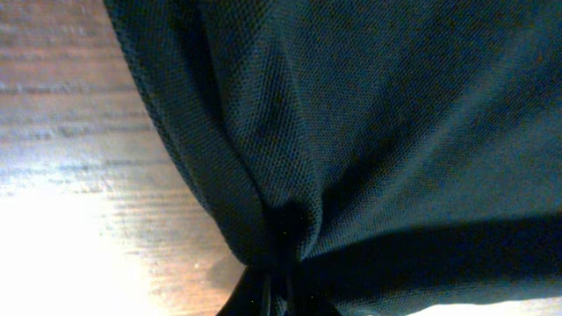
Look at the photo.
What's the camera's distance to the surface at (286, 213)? 9.0 cm
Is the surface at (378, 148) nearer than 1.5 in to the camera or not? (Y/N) N
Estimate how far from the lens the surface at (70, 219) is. 8.4 cm
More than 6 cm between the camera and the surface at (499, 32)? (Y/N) Y
